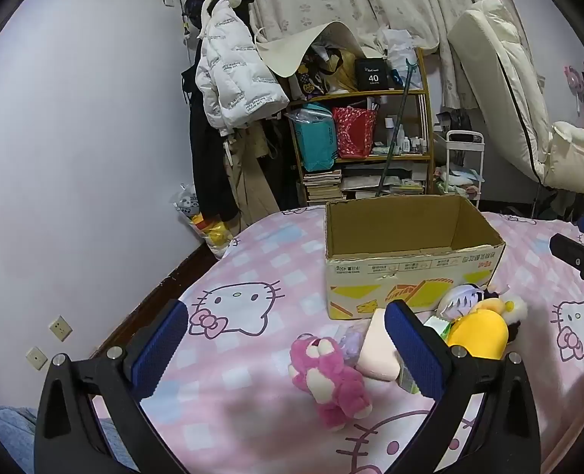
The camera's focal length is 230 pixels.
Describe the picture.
Two dark gripper fingers reach towards a bed with an open cardboard box and several soft toys on it, with a cluttered shelf and hanging clothes behind.
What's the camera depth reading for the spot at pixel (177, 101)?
103.3 cm
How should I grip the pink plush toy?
Gently, around its soft body.
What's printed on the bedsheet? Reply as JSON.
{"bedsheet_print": "cartoon cat faces with bows"}
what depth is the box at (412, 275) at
24.5 cm
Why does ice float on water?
Water expands as it freezes, so ice is less dense than liquid water.
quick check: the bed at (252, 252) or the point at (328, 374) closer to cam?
The point at (328, 374)
